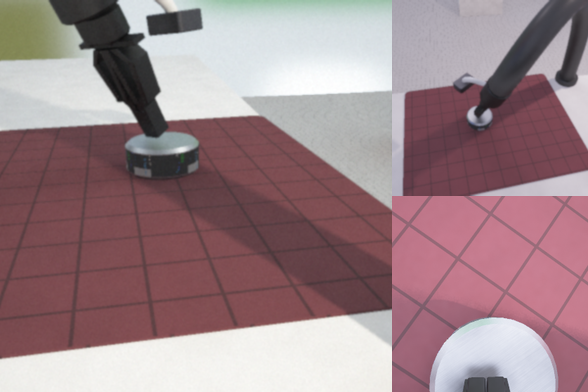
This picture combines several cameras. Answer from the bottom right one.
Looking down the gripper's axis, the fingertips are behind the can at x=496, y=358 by 1.5 cm.
